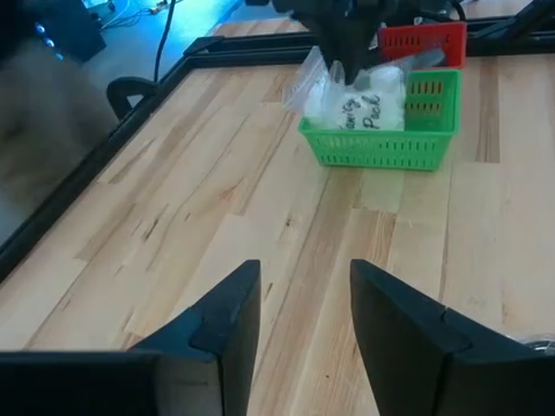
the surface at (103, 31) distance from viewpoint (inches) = 146.7
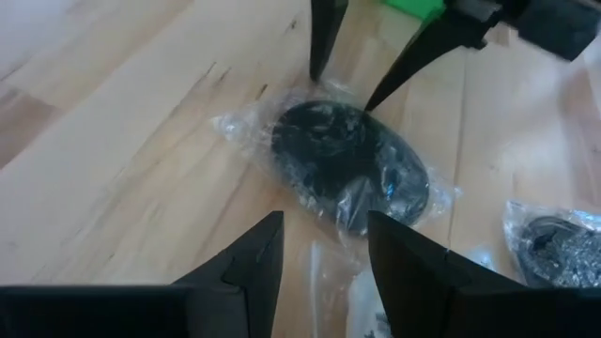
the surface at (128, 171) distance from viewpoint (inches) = 6.0
